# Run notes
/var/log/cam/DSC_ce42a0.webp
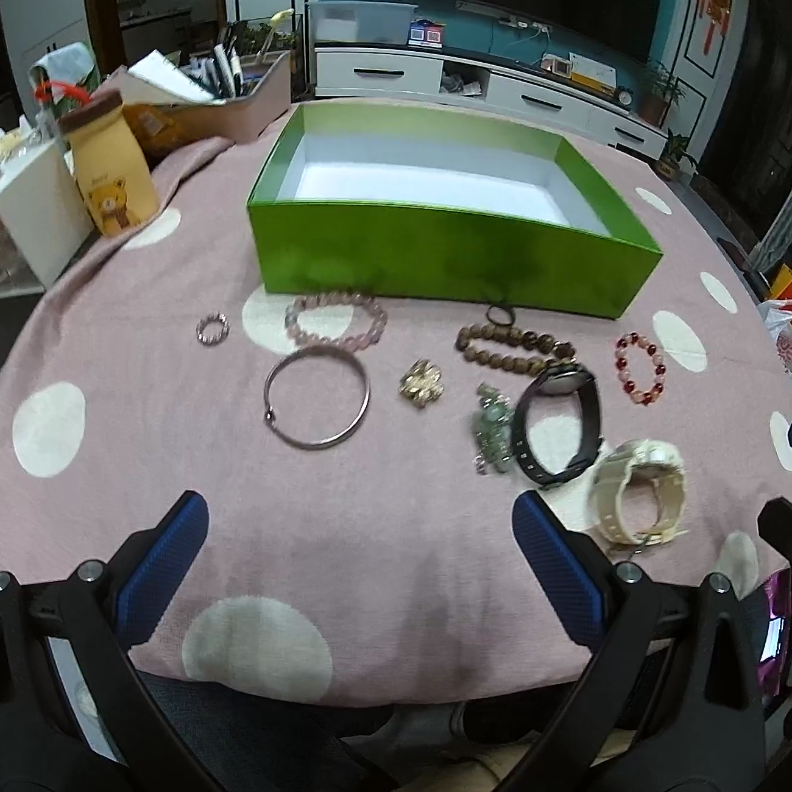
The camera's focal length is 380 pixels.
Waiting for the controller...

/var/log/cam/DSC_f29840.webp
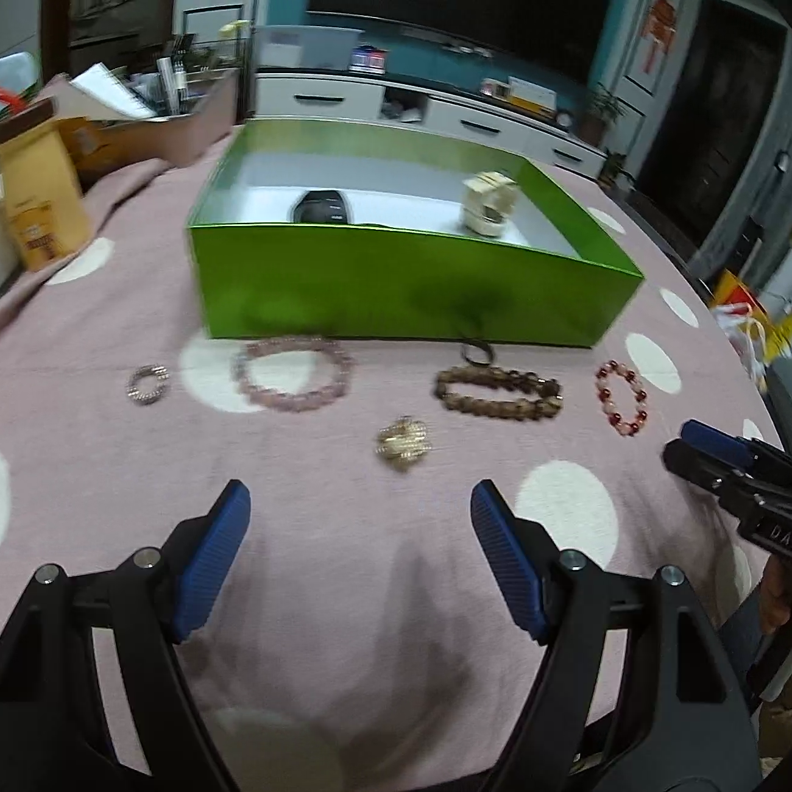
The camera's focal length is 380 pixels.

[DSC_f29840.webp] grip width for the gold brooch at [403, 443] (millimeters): 26
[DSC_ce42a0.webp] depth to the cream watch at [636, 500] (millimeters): 174
